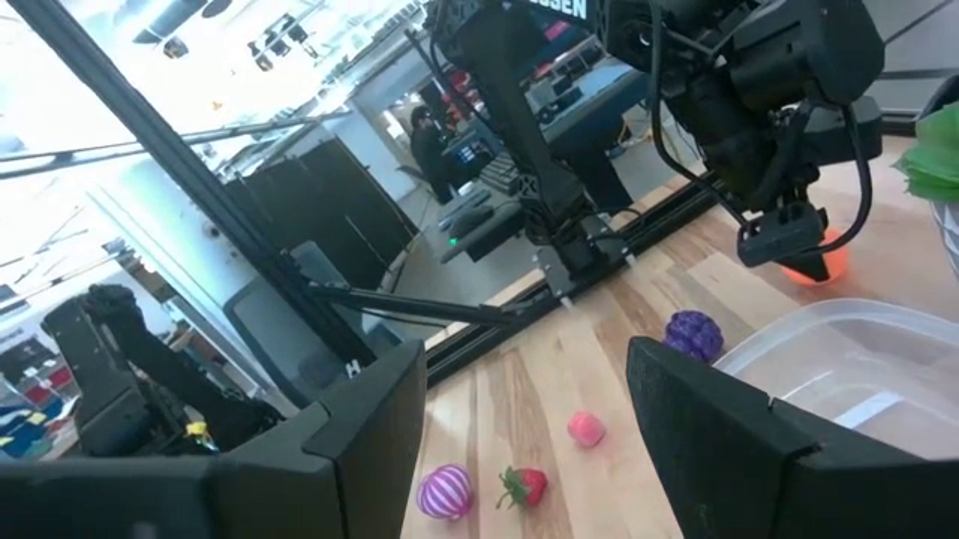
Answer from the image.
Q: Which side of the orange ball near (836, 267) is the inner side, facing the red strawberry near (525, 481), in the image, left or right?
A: left
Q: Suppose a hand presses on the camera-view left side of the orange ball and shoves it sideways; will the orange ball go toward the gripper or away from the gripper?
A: away from the gripper
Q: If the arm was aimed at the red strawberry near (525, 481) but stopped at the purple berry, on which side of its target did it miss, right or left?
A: right
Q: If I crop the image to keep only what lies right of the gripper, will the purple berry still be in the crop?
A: yes
